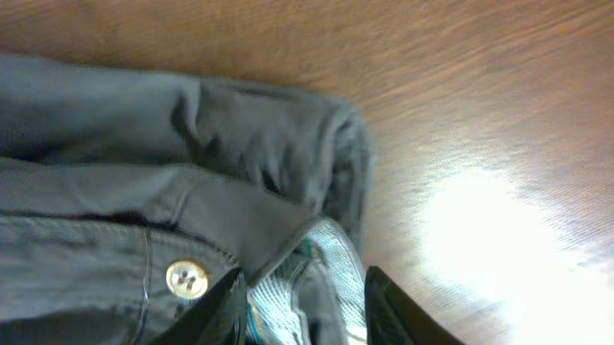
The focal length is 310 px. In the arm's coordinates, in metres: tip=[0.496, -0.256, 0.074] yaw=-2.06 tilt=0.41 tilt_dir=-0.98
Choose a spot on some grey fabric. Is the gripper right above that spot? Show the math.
Grey fabric: pixel (167, 167)
Going straight down, the gripper lands at: (284, 234)
Error right in the image ≈ -0.054 m
Error up in the image ≈ 0.030 m
Image right, in the arm's axes = (cos(yaw), sin(yaw)) = (cos(-2.06), sin(-2.06)) = (-0.470, -0.883)
Image up, in the arm's axes = (-sin(yaw), cos(yaw)) = (0.883, -0.470)
Move = error right * image right + error up * image up = -0.054 * (-0.470, -0.883) + 0.030 * (0.883, -0.470) = (0.052, 0.034) m
Goal = tip + move = (0.496, -0.256) + (0.052, 0.034) = (0.548, -0.222) m
Length of the move = sqrt(0.052^2 + 0.034^2) = 0.062 m
Lined up (within 0.02 m)? 0.062 >= 0.02, so no
